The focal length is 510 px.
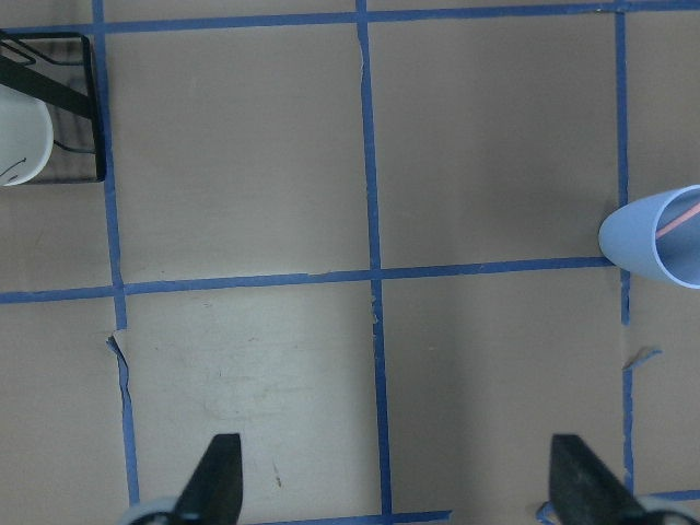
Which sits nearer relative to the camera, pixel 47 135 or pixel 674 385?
pixel 47 135

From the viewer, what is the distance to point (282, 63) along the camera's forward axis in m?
0.471

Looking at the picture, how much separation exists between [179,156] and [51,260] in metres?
0.154

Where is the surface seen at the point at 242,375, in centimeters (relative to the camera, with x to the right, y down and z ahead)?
(-10.6, 10.6, 48.5)

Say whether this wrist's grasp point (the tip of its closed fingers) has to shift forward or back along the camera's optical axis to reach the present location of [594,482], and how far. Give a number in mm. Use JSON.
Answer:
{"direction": "back", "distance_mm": 41}

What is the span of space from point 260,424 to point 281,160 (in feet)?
0.831

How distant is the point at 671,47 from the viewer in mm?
482

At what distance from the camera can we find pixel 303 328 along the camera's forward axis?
48.4cm

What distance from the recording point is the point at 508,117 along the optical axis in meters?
0.480

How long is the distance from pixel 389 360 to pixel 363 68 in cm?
27.7

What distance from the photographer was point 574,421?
497 mm

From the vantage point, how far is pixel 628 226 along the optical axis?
43.0 centimetres

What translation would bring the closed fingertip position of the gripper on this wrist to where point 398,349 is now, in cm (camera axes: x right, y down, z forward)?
(3.2, 2.4, 32.8)

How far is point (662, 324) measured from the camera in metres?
0.496

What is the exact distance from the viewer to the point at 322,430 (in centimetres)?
49.0

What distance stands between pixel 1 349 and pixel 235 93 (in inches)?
12.84

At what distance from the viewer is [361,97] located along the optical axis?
1.557 ft

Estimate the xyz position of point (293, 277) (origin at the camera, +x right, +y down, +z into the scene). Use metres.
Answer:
(-0.056, 0.012, 0.481)

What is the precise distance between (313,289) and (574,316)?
0.254 m

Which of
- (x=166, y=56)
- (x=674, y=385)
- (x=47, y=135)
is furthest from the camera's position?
(x=674, y=385)

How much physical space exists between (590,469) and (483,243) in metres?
0.376

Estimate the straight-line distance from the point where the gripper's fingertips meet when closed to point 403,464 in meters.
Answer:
0.363

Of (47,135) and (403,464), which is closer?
(47,135)

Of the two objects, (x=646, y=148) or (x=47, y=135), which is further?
(x=646, y=148)

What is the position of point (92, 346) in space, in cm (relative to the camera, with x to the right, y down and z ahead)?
(-24.6, 7.7, 47.9)

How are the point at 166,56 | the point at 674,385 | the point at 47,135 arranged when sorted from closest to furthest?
1. the point at 47,135
2. the point at 166,56
3. the point at 674,385

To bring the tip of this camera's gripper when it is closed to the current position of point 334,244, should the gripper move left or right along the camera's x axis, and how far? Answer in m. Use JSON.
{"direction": "left", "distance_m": 0.030}
